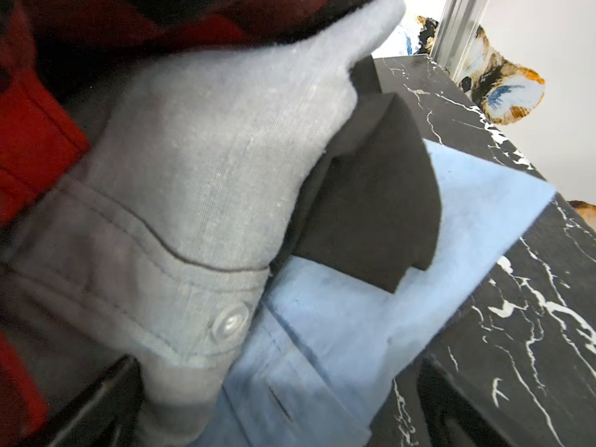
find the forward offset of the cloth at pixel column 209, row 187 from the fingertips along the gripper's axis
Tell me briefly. It's 11 millimeters.
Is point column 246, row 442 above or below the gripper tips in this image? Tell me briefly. Point column 246, row 442 appears below the gripper tips in the image.
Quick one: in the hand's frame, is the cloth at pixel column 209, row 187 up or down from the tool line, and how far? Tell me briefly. Shift 57 millimeters up.
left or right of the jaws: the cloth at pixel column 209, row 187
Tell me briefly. For the cloth at pixel column 209, row 187, it's left.
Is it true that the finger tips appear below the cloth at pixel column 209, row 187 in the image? Yes.
